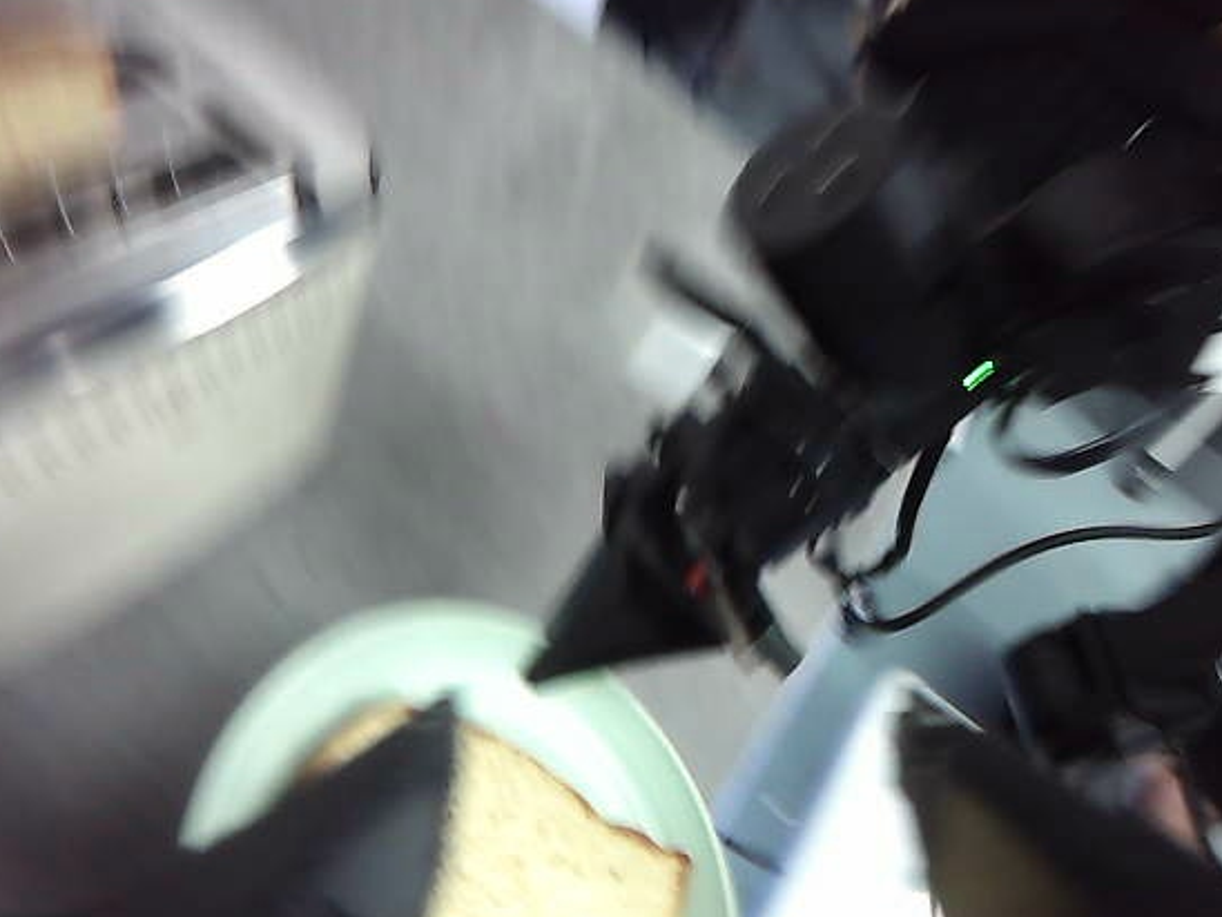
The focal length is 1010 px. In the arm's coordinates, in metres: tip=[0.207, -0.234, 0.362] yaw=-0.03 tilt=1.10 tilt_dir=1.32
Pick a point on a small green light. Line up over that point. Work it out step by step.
Small green light: at (977, 375)
Where the gripper would land: below the picture
Offset right in the picture ≈ 0.106 m
Offset up in the picture ≈ 0.148 m
Picture right, in the arm's axes = (cos(yaw), sin(yaw)) = (cos(-0.03), sin(-0.03)) = (1.000, -0.030)
Picture up, in the arm's axes = (-sin(yaw), cos(yaw)) = (0.030, 1.000)
Move = offset right * picture right + offset up * picture up = 0.106 * (1.000, -0.030) + 0.148 * (0.030, 1.000) = (0.110, 0.145) m
New position = tip + move = (0.207, -0.234) + (0.110, 0.145) = (0.317, -0.089) m
Length of the move = sqrt(0.110^2 + 0.145^2) = 0.182 m
Lined up to begin with (within 0.02 m)? 0.182 >= 0.02, so no
